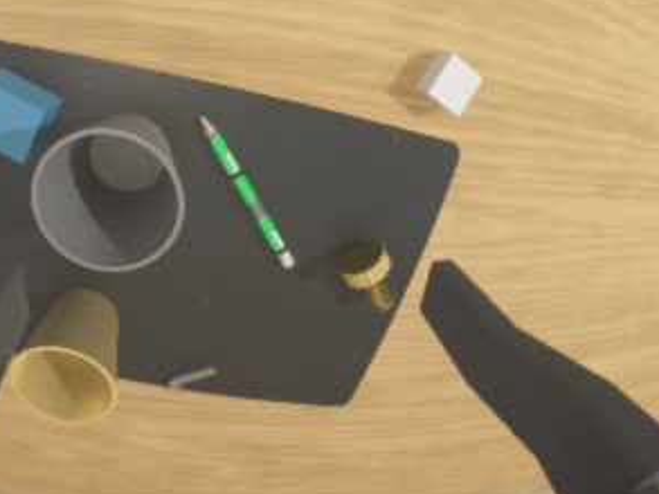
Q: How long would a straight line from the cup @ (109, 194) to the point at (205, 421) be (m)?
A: Roughly 0.262m.
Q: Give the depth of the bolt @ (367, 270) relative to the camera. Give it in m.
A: Roughly 0.366m.
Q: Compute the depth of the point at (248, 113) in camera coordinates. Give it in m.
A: Roughly 0.324m.
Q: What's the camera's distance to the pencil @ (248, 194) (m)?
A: Roughly 0.344m.
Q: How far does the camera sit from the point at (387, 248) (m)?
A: Roughly 0.407m.
